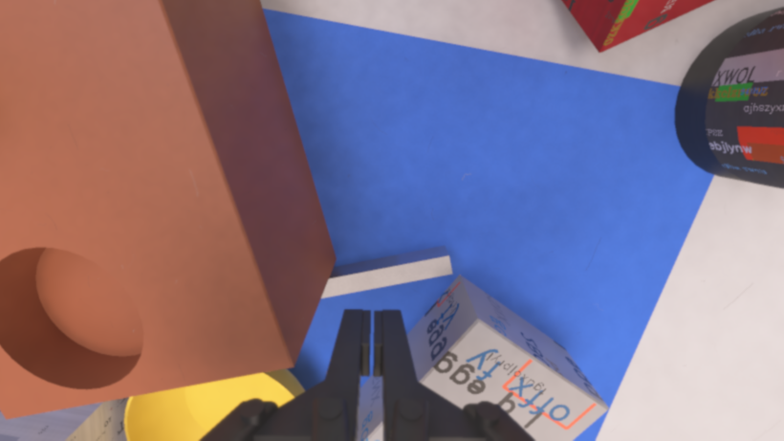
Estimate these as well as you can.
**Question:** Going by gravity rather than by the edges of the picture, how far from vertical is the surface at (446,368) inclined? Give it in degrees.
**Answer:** About 90°

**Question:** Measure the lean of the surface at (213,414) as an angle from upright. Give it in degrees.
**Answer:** About 90°

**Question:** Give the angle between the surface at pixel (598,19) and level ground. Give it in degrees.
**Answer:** About 90°

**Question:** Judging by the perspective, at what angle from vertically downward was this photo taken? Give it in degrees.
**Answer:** About 17°

